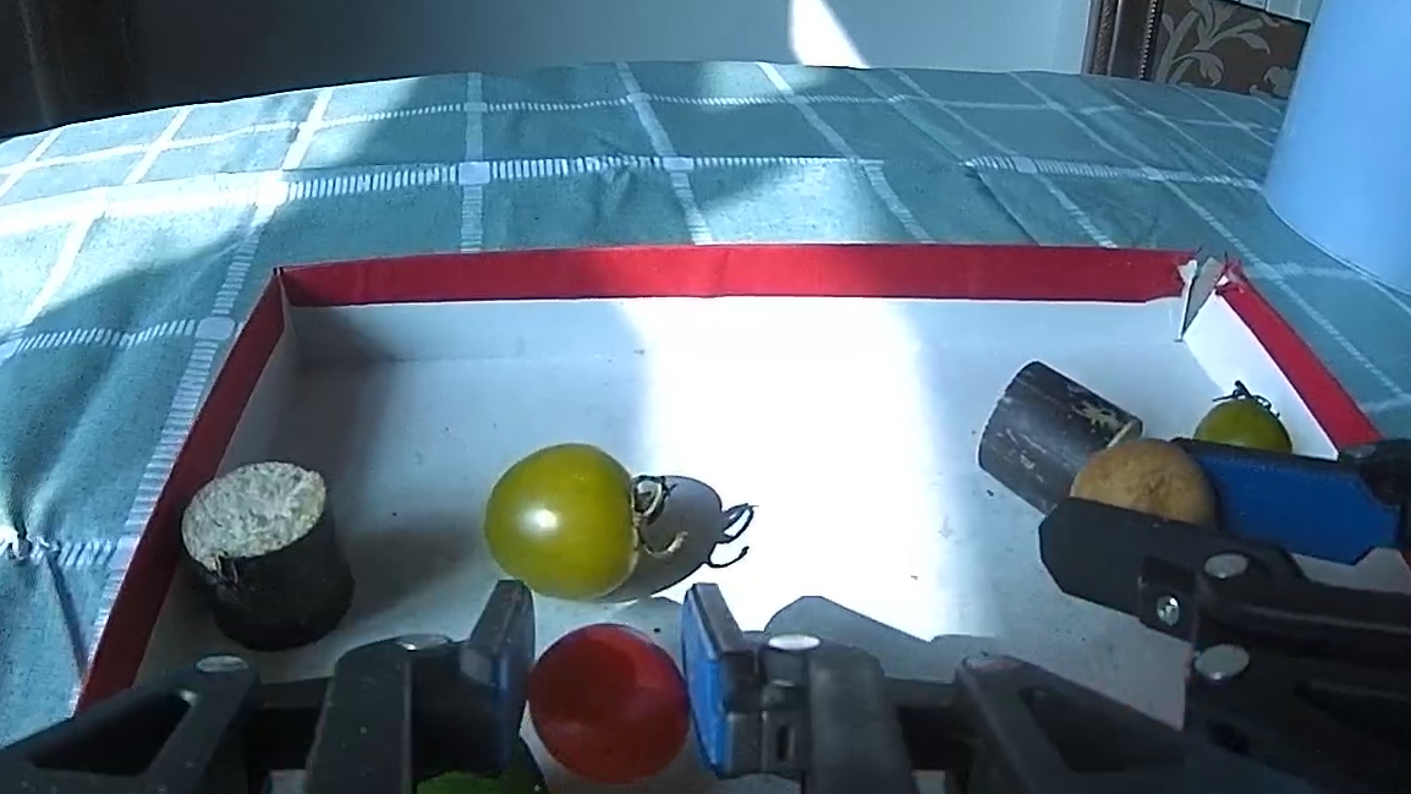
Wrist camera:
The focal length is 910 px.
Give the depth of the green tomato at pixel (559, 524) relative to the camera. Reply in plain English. The camera's distance to the green tomato at pixel (559, 524) comes out to 0.18 m.
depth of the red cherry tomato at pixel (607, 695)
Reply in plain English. The camera is separated from the red cherry tomato at pixel (607, 695) by 0.13 m.
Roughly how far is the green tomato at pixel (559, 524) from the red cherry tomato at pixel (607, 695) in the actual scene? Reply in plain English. The 3D distance between the green tomato at pixel (559, 524) and the red cherry tomato at pixel (607, 695) comes to 0.06 m.
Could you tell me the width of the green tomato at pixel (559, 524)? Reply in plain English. The real-world width of the green tomato at pixel (559, 524) is close to 0.03 m.
